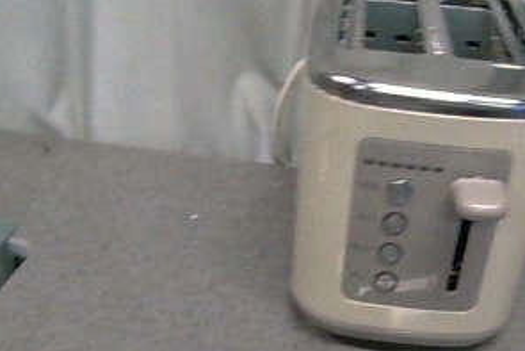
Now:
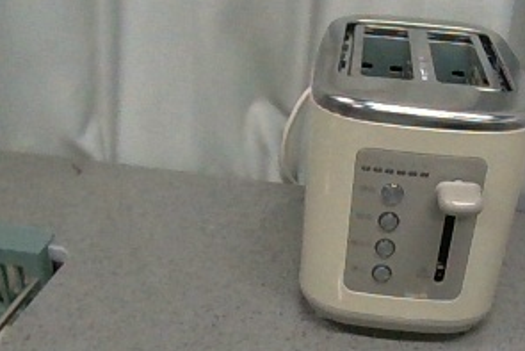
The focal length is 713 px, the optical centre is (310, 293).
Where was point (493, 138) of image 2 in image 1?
[520, 127]
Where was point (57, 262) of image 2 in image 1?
[19, 258]
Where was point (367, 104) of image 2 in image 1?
[370, 85]
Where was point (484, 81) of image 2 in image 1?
[507, 55]
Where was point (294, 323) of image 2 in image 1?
[285, 333]
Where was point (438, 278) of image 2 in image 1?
[451, 287]
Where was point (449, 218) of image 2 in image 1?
[466, 222]
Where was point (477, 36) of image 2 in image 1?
[497, 1]
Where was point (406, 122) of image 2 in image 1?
[417, 107]
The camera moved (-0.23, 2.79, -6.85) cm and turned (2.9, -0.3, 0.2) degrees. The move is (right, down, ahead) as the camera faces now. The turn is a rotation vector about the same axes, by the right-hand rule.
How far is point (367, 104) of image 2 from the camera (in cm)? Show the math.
In image 1: (370, 85)
Lens distortion: small
Without the rotation = (370, 85) rotated by (-2.9, 0.3, -0.2) degrees = (372, 123)
Parallax in y = 123 - 104 = 19 px
Pixels from centre = 123 - 293 = -170 px
Depth = (focal length * move down - pixels from centre * move ahead) / parallax = (713 * 2.79 - (-170) * (-6.85)) / 19 = (1989.27 - 1164.5) / 19 = 824.77 / 19 = 43.4 cm
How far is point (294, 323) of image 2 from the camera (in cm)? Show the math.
In image 1: (285, 333)
Lens distortion: small
Without the rotation = (285, 333) rotated by (-2.9, 0.3, -0.2) degrees = (289, 369)
Parallax in y = 369 - 323 = 46 px
Pixels from centre = 369 - 293 = 76 px
Depth = (focal length * move down - pixels from centre * move ahead) / parallax = (713 * 2.79 - 76 * (-6.85)) / 46 = (1989.27 - (-520.6)) / 46 = 2509.87 / 46 = 54.6 cm
